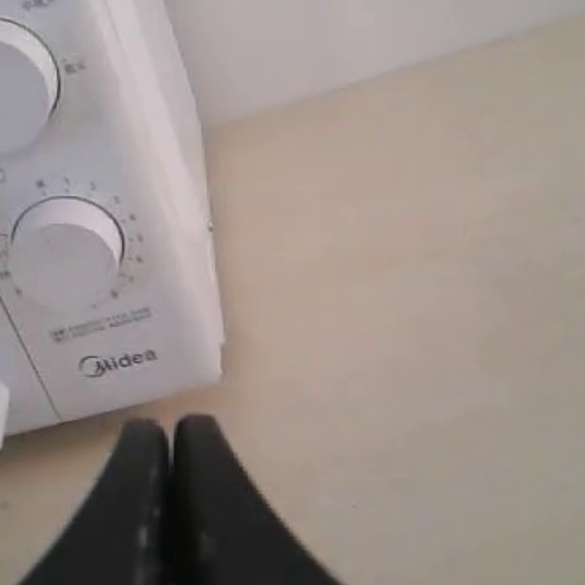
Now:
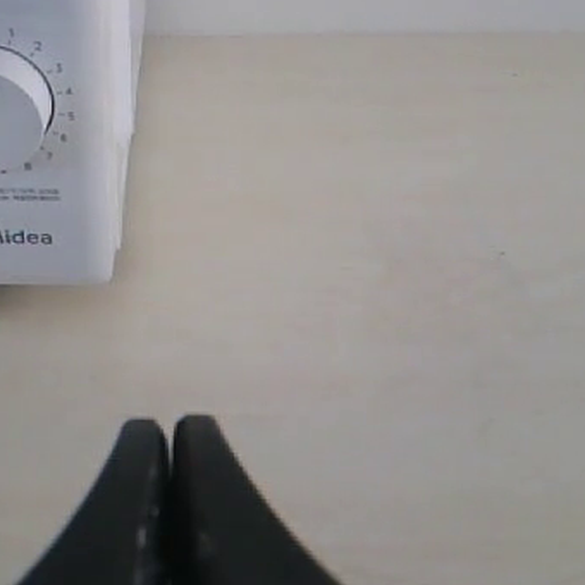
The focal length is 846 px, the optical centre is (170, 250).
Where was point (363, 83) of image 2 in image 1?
[425, 112]
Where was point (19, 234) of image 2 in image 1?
[124, 358]
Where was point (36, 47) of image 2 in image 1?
[92, 187]
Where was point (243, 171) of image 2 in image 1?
[326, 233]
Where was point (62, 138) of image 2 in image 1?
[138, 260]
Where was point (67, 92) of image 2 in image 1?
[130, 218]
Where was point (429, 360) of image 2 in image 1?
[562, 378]
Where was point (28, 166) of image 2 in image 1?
[114, 293]
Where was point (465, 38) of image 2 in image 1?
[517, 37]
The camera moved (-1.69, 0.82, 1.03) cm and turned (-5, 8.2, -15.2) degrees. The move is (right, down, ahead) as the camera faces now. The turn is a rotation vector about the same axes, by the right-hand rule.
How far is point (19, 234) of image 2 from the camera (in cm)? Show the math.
Same point in image 1: (124, 358)
Lens distortion: small
Corrected for the turn = (124, 358) rotated by (5, -8.2, 15.2) degrees = (-15, 254)
Parallax in x = -15 - 19 = -34 px
Pixels from centre = -15 - 170 = -185 px
Depth = (focal length * move right - pixels from centre * move ahead) / parallax = (846 * (-1.69) - (-185) * 1.03) / (-34) = (-1429.74 - (-190.55)) / (-34) = -1239.19 / (-34) = 36.4 cm
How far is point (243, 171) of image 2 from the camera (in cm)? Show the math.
Same point in image 1: (326, 233)
Lens distortion: small
Corrected for the turn = (326, 233) rotated by (5, -8.2, 15.2) degrees = (214, 186)
Parallax in x = 214 - 243 = -29 px
Pixels from centre = 214 - 170 = 44 px
Depth = (focal length * move right - pixels from centre * move ahead) / parallax = (846 * (-1.69) - 44 * 1.03) / (-29) = (-1429.74 - 45.32) / (-29) = -1475.06 / (-29) = 50.9 cm
